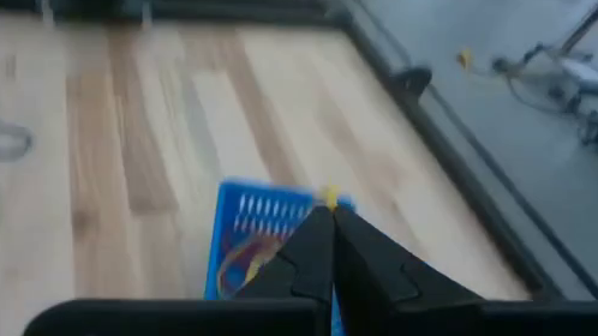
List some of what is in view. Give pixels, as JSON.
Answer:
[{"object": "yellow band", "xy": [330, 196]}]

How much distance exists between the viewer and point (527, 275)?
40.7 cm

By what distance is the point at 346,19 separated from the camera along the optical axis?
62.5 cm

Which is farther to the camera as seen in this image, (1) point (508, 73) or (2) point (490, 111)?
(1) point (508, 73)

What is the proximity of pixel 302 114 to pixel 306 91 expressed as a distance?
1.80 inches

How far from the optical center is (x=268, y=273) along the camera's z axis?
0.224 feet

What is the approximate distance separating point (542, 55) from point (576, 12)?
1.543 meters

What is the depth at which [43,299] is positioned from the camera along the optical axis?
0.874 feet

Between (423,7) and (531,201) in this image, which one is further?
(423,7)

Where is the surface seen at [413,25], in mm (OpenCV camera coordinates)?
(828, -1030, 2788)

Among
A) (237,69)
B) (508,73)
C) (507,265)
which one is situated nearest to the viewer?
(507,265)

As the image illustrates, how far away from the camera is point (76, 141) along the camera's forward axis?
13.83 inches

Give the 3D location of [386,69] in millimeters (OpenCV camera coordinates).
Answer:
(126, -144, 564)

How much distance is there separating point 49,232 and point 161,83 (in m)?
0.201

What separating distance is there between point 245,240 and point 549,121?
2.770m

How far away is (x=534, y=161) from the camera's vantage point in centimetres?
216.8

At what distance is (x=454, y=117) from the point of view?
219.7 cm

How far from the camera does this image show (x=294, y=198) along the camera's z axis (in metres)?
0.319
